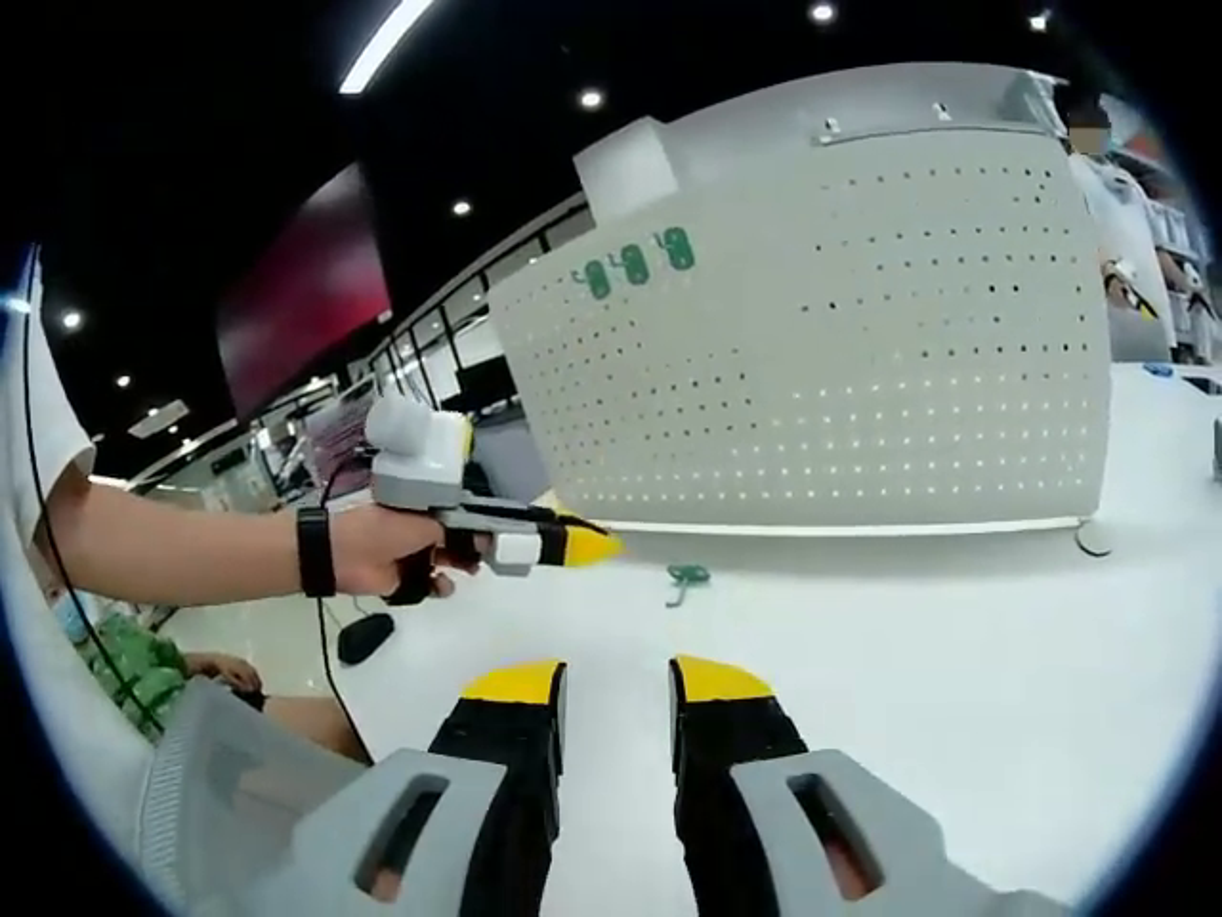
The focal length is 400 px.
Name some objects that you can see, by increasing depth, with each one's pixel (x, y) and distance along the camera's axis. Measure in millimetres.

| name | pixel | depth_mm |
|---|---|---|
| black wristband | [316, 566] | 205 |
| white pegboard | [896, 329] | 267 |
| black computer mouse | [358, 640] | 408 |

